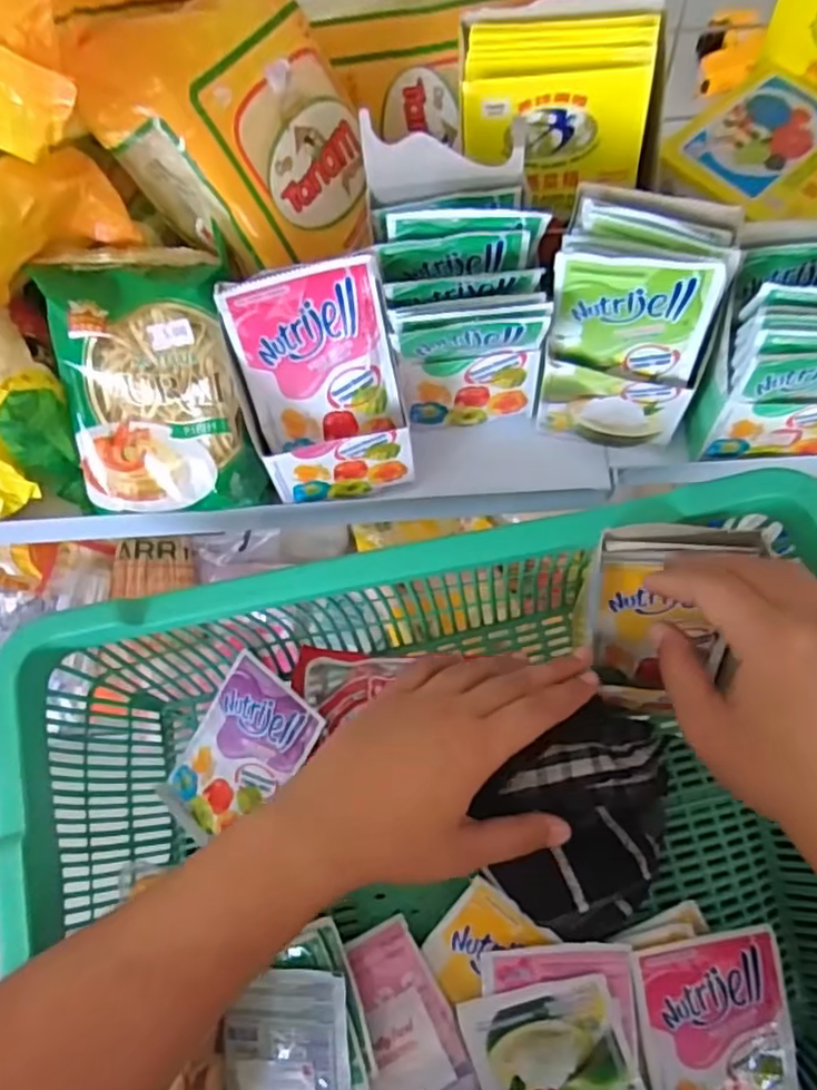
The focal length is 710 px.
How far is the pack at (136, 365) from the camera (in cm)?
38.9
